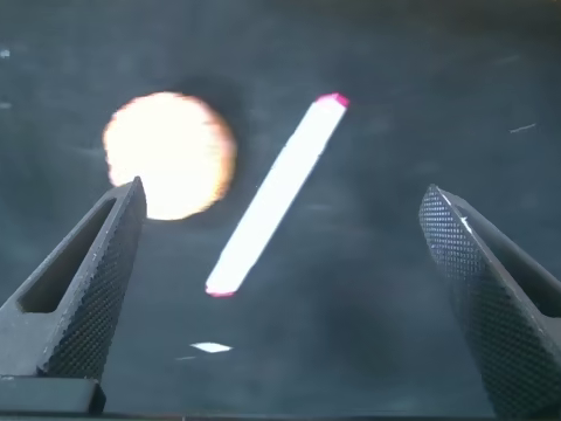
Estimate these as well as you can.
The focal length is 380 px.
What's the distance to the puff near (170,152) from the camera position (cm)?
23 cm
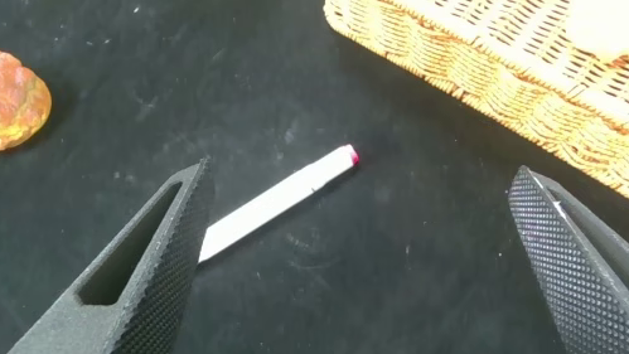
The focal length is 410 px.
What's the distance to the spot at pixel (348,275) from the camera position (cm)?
26 cm
